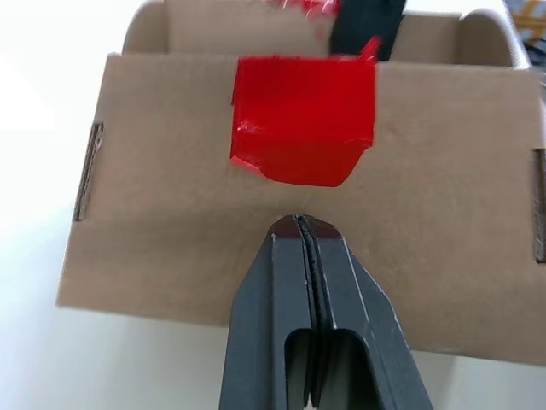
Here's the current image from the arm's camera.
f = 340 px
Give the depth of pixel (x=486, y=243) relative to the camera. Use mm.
The depth is 99 mm.
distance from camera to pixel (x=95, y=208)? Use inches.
Roughly 4.3 in.
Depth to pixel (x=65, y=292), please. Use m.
Approximately 0.100 m.
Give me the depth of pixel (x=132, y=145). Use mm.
Looks like 113 mm.
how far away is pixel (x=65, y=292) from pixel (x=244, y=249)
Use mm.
About 55 mm, straight-line.
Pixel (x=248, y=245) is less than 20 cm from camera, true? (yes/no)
Yes
